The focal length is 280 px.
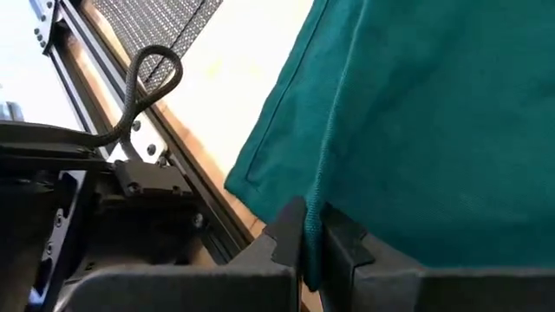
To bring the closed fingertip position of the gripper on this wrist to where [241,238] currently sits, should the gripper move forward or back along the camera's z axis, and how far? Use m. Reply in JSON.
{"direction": "forward", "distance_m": 0.069}

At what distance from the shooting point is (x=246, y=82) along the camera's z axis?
0.666 ft

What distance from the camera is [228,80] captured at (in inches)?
8.40

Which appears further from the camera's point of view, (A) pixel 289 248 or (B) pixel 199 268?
(A) pixel 289 248

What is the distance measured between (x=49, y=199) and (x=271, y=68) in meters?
0.144

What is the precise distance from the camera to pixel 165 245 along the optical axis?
0.172 meters

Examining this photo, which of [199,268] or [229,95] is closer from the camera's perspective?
[199,268]

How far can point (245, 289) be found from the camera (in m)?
0.035

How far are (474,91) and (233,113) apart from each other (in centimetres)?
14.6

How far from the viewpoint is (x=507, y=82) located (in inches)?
5.00

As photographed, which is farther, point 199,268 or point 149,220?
point 149,220

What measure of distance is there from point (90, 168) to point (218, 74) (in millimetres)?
124

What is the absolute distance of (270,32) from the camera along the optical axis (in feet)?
0.652

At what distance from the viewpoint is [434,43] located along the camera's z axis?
0.139 m

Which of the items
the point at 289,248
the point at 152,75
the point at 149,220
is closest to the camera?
the point at 289,248

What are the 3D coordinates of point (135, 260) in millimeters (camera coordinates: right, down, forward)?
(-83, 59, 161)

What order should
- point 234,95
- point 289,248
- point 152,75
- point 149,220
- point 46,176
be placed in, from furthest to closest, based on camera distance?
1. point 152,75
2. point 234,95
3. point 149,220
4. point 46,176
5. point 289,248

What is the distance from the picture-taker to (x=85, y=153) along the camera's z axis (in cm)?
12.0

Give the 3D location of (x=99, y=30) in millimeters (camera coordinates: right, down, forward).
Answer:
(-214, -152, 329)

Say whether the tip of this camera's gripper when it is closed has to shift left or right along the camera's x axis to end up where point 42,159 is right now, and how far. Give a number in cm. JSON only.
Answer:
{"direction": "left", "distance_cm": 9.6}

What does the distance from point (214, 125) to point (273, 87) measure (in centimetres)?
5.9

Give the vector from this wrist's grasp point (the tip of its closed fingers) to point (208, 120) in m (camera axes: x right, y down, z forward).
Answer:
(-0.065, -0.049, 0.108)

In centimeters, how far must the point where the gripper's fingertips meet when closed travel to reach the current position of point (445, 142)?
7.9

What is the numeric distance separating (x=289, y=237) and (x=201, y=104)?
0.585 ft

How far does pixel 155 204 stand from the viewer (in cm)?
15.8

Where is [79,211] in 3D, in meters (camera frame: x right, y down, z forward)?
(-0.091, 0.024, 0.127)

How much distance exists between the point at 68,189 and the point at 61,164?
0.071ft
